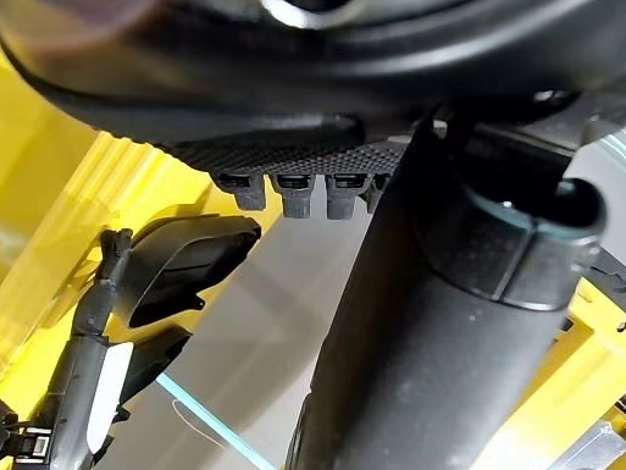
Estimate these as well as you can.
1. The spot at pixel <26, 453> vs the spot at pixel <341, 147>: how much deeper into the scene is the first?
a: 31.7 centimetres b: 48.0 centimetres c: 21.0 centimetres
c
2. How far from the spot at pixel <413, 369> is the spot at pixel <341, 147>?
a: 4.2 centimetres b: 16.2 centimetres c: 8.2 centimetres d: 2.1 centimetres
a
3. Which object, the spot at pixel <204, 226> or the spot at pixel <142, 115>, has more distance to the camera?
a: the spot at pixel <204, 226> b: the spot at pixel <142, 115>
a
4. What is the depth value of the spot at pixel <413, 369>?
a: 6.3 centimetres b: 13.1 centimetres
a
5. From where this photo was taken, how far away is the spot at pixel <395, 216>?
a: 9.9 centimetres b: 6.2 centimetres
b
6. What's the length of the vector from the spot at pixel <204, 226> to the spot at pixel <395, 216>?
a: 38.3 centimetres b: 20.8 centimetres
a
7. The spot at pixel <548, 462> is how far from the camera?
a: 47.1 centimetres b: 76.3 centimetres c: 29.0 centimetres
c
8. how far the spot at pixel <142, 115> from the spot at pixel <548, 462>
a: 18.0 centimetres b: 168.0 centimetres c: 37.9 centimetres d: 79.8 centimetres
c
